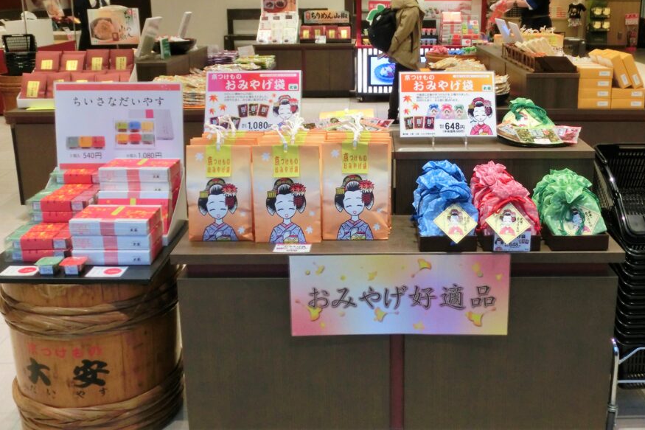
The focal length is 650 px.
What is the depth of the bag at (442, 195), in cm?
175.7
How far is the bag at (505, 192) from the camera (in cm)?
175.6
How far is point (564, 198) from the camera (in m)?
1.668
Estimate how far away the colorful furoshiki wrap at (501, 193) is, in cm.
175.6
